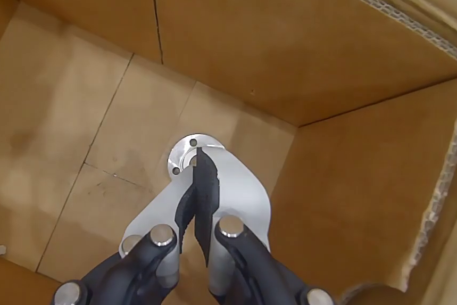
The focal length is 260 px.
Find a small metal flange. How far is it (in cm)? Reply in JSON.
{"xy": [185, 151], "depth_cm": 23.3}
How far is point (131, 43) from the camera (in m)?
0.216
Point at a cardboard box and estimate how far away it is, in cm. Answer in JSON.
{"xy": [240, 29], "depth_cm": 13.1}
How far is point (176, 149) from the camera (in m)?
0.233
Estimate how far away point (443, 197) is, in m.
0.092
